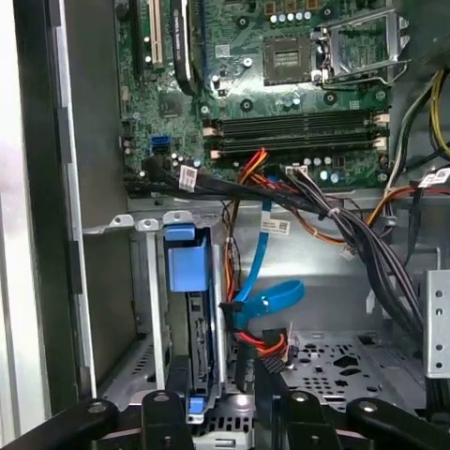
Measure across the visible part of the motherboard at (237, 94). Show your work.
Physical size ~ 24.3 cm
Opposite edges: (120, 97), (388, 92)
Size in pixels = sqrt((388 - 120)**2 + (97 - 92)**2) = 268 px
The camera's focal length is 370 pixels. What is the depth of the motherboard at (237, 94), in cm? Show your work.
Distance from the camera = focal length * physical size / size in pixels = 370 * 24.3 / 268 = 33.5 cm
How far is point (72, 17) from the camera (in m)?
0.256
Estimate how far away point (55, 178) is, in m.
0.208
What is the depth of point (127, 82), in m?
0.355
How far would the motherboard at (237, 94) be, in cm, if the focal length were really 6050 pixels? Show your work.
Distance from the camera = focal length * physical size / size in pixels = 6050 * 24.3 / 268 = 548.6 cm
